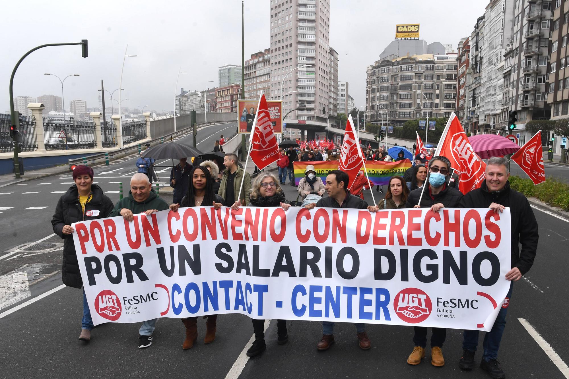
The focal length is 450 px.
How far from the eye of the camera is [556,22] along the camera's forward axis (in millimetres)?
60062

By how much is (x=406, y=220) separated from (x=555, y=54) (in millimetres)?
69394

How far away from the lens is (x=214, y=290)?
4445 millimetres

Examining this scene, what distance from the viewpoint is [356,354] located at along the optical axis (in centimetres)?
432

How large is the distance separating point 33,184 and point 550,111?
215ft

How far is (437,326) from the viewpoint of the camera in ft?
13.2

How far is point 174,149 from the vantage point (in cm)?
1218

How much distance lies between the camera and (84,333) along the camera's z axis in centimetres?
457

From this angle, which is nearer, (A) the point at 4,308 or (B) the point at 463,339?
(B) the point at 463,339

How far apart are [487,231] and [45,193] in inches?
688

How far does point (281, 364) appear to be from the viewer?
13.5ft

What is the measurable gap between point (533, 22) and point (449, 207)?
240 ft

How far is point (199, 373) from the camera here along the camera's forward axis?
3.92m

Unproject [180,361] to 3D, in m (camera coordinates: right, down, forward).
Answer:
(-0.97, 1.60, 4.15)

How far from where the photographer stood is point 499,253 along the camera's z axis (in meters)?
3.94

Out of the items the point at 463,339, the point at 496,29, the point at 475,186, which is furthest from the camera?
the point at 496,29

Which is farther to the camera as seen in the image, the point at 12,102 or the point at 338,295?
the point at 12,102

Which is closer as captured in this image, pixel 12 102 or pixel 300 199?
pixel 300 199

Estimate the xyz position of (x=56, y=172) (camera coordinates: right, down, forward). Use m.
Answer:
(-13.19, -0.97, 25.83)

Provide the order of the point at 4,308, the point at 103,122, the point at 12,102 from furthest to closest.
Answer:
the point at 103,122 → the point at 12,102 → the point at 4,308

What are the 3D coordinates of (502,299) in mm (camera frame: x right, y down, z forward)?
(1893, 952, 3867)

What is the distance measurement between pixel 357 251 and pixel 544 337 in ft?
7.39

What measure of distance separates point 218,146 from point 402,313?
17040mm
